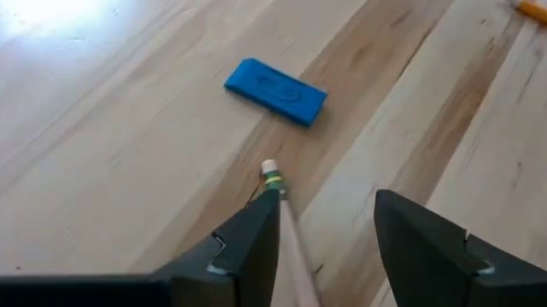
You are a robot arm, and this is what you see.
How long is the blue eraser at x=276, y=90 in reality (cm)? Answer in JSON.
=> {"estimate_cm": 5.0}
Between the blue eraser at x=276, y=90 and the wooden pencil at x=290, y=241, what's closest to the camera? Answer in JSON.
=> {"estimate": "wooden pencil"}
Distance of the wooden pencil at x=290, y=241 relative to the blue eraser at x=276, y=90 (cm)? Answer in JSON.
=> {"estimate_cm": 7.6}
